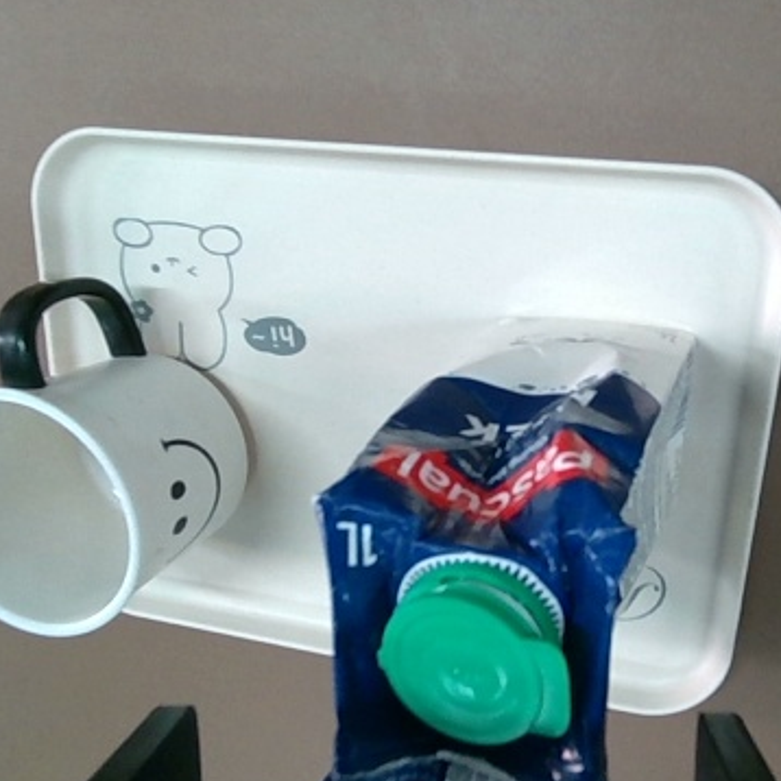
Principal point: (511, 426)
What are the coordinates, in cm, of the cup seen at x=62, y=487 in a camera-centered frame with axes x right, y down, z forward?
(-18.3, 2.5, 34.2)
